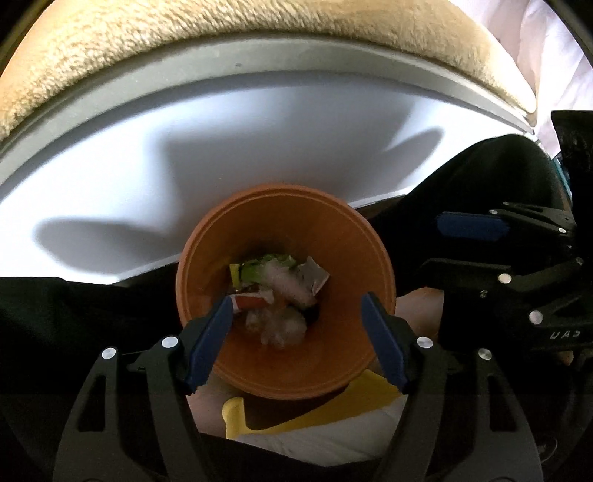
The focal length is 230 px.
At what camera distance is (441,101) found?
187mm

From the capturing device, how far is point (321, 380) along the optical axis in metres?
0.22

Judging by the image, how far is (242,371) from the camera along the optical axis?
0.681ft

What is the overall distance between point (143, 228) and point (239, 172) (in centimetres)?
13.7

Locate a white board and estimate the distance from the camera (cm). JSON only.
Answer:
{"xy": [259, 156], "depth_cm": 20.4}

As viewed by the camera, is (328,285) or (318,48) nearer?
(318,48)

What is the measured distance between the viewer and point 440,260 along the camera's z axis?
3.97 inches

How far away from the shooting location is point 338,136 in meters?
0.22

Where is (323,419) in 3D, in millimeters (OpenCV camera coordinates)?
(31, 217, 215)

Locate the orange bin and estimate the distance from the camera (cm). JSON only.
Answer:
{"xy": [285, 375], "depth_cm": 24.6}

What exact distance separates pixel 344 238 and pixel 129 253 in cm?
31.0

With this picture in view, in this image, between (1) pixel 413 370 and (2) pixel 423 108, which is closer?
(1) pixel 413 370

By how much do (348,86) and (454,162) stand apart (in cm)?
15.8

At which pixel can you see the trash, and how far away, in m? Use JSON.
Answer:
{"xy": [278, 289], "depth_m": 0.382}

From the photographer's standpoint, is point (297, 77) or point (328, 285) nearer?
point (297, 77)

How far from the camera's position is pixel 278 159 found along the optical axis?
0.733ft

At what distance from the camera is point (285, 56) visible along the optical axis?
0.280 feet

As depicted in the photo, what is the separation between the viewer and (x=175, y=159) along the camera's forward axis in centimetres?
15.8

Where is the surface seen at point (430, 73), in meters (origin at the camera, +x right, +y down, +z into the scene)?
(0.100, -0.125, 0.115)

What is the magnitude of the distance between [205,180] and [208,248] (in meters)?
0.09
